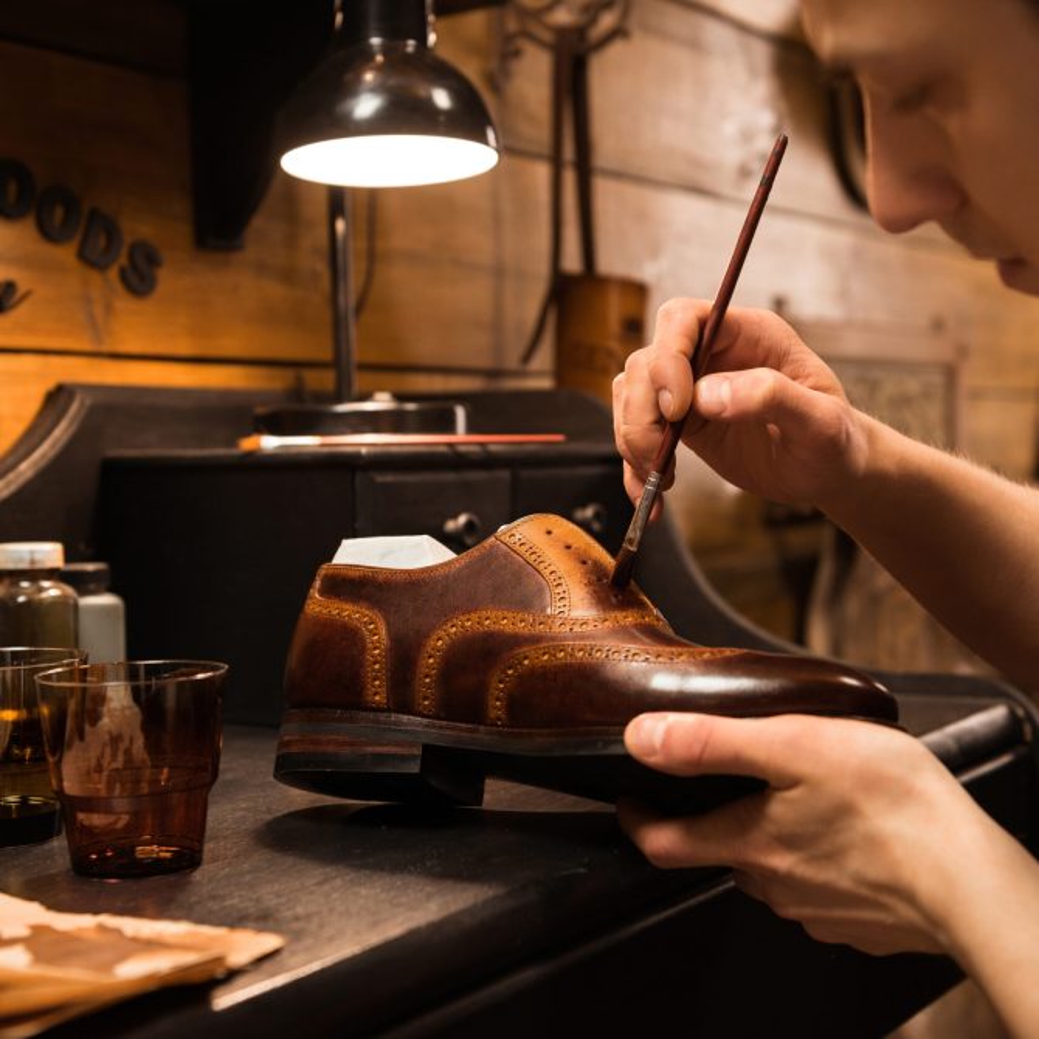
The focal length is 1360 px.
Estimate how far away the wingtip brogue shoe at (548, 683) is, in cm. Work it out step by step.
Edge pixels: (285, 675), (893, 695)
Real span across the line of sight ≈ 35.7 cm
Span in pixels = √((893 - 285)² + (695 - 675)²) = 608 px
Depth = focal length × real span / span in pixels = 1360 × 35.7 / 608 = 79.9 cm
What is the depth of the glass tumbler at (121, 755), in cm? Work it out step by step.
Edge pixels: (129, 661), (129, 878)
Real span across the line of sight ≈ 11.6 cm
Span in pixels = 878 - 661 = 217 px
Depth = focal length × real span / span in pixels = 1360 × 11.6 / 217 = 72.7 cm
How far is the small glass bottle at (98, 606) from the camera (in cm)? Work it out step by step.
Edge pixels: (87, 562), (110, 662)
Real span across the line of sight ≈ 8.4 cm
Span in pixels = √((110 - 87)² + (662 - 562)²) = 103 px
Depth = focal length × real span / span in pixels = 1360 × 8.4 / 103 = 110.9 cm
